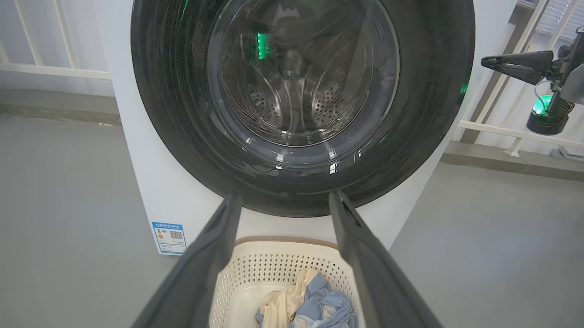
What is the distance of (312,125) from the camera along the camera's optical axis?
1.403 feet

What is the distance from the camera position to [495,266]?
0.658 m

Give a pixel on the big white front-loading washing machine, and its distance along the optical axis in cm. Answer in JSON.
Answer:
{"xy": [161, 185], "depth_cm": 42.4}

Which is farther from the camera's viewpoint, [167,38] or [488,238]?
[488,238]

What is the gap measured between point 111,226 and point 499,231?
4.168 ft

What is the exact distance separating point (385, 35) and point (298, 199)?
0.962 feet

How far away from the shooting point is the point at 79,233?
1.806ft

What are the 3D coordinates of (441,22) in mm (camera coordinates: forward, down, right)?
(273, -173, 188)

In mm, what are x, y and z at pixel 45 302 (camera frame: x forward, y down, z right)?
(404, 278, -478)

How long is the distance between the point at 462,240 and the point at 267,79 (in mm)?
816

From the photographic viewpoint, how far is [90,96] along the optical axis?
46.24 inches

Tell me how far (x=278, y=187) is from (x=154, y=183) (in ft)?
0.764

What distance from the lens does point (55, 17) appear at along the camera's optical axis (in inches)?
35.62

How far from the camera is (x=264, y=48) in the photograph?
13.84 inches

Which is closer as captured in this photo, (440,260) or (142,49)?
(142,49)

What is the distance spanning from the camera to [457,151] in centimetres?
127.4

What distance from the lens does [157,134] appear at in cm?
37.0

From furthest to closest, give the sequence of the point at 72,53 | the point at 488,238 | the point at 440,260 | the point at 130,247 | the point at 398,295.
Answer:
1. the point at 72,53
2. the point at 488,238
3. the point at 440,260
4. the point at 130,247
5. the point at 398,295
